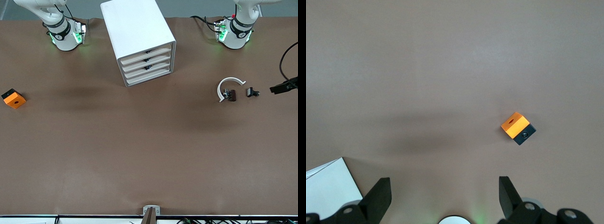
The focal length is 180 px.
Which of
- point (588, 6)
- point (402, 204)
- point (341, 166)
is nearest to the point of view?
point (588, 6)

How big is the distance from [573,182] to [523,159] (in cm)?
20.3

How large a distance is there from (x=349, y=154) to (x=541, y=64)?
738 mm

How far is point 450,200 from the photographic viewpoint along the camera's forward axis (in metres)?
0.686

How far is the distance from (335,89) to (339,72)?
5.9 cm

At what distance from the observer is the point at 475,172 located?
66.2cm

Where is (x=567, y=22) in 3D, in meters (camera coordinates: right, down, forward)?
(0.349, -0.279, 0.563)

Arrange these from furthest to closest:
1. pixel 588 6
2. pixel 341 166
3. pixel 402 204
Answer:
1. pixel 402 204
2. pixel 341 166
3. pixel 588 6

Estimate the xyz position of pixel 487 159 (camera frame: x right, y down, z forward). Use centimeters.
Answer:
(11.6, 17.0, 65.2)

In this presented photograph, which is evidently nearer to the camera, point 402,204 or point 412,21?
point 412,21

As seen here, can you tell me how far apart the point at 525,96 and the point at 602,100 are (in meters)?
0.252

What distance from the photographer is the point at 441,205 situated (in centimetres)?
69.2

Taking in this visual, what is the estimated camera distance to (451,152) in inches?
25.72

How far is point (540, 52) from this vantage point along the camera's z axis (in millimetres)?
582

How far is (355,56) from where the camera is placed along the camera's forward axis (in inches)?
24.03

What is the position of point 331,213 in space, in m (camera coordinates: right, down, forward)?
(-0.366, 0.300, 0.545)

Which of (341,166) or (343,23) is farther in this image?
(341,166)

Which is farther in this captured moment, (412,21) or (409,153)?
(409,153)

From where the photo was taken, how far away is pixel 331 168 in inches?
23.88

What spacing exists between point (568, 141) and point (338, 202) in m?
0.786

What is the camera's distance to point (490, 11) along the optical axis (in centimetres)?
56.8

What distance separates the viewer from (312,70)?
2.048 ft

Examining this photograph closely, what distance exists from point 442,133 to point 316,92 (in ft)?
1.495
